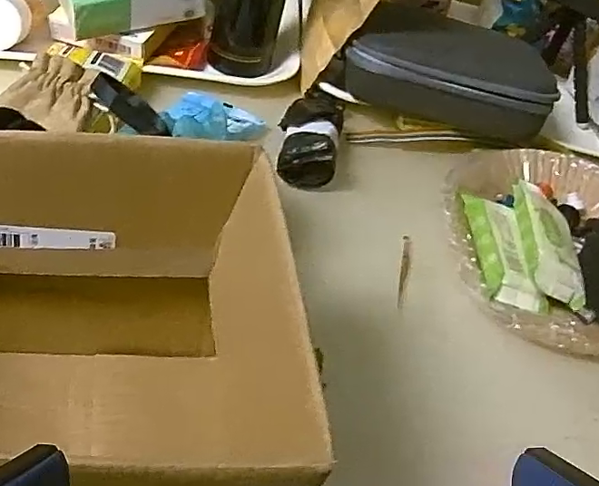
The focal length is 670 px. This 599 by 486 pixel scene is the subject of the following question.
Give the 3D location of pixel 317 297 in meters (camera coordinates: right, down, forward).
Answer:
(0.013, 0.039, 0.488)

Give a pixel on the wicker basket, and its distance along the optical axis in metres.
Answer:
[495, 186], 0.601 metres

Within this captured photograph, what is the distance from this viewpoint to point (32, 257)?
1.091 ft

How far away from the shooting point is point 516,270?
501mm

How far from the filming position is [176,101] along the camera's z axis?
62.2 cm

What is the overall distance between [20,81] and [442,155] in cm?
38.7

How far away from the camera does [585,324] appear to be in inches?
19.85

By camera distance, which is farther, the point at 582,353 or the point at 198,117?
the point at 198,117

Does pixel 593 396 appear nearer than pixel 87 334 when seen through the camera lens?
No

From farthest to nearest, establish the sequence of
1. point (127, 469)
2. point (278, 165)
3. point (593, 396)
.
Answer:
point (278, 165) → point (593, 396) → point (127, 469)

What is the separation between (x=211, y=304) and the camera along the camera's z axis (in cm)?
35.0

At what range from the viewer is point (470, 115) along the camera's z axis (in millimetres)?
619

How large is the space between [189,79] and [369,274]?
0.915 feet

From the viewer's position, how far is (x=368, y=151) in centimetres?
62.3

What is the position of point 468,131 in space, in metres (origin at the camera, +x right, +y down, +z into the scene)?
(0.165, -0.110, 0.650)

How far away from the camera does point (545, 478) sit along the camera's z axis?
0.372 feet

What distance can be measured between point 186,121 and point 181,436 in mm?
280

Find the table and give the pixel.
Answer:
(422, 413)

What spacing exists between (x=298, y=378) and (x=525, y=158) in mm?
462
